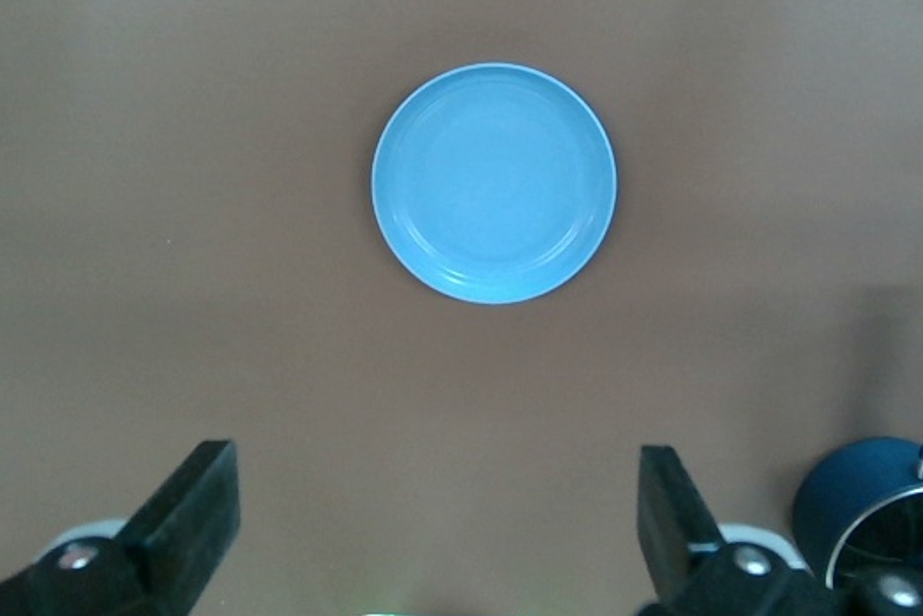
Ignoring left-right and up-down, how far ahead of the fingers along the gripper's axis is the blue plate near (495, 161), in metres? approx. 0.414 metres
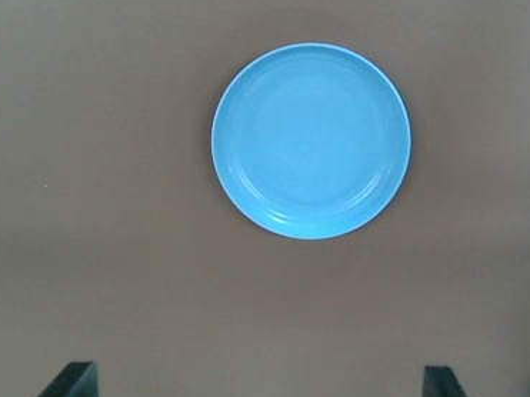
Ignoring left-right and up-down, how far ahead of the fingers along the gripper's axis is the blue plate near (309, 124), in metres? approx. 0.413 metres
